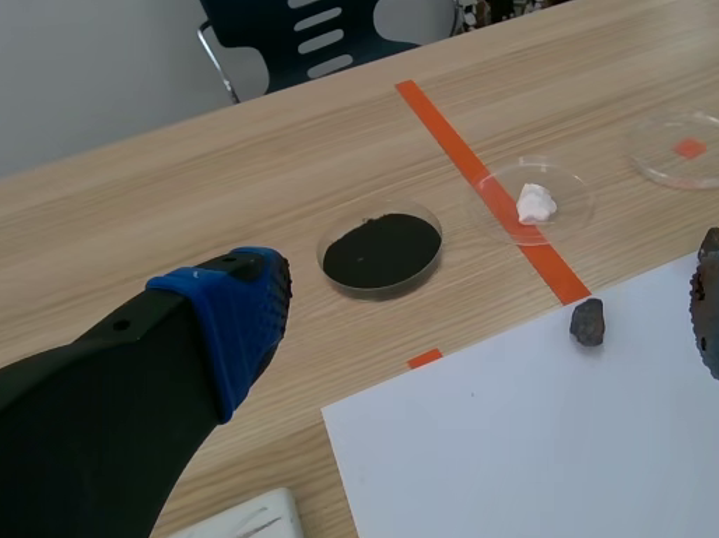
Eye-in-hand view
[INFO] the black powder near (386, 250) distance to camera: 15 inches
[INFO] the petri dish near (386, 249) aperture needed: 3 inches
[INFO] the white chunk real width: 1 inch
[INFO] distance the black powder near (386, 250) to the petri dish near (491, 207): 3 inches
